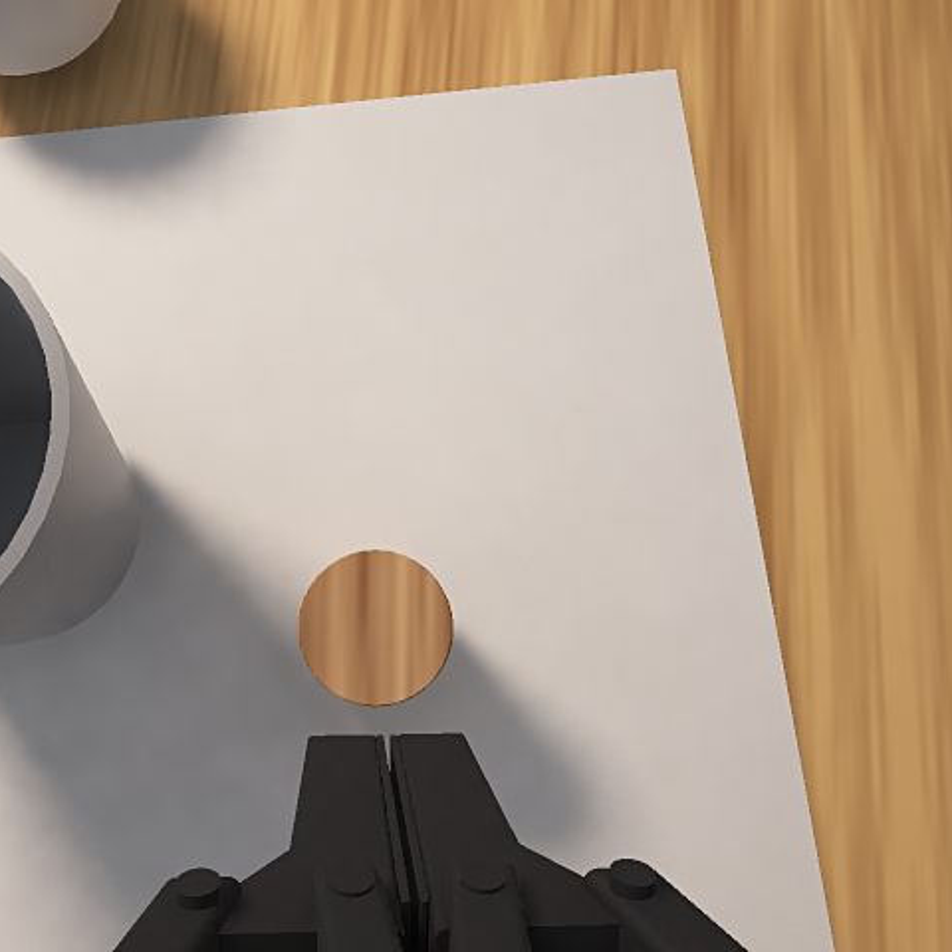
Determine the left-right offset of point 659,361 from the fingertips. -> Right: 7.8 centimetres.
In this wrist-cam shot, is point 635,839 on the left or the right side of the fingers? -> Right.
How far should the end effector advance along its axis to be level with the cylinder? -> Roughly 4.8 centimetres.
